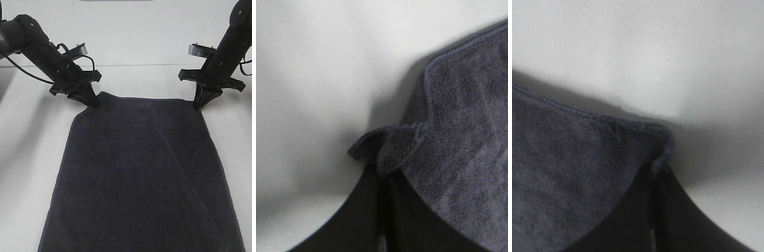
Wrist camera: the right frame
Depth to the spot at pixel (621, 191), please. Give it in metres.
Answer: 0.149m
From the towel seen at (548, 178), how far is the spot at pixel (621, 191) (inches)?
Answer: 1.5in
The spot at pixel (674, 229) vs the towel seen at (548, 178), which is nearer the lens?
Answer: the spot at pixel (674, 229)
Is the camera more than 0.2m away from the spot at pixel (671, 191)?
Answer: no
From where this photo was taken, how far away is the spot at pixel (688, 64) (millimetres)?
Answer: 121mm
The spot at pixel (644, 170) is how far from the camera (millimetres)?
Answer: 113mm
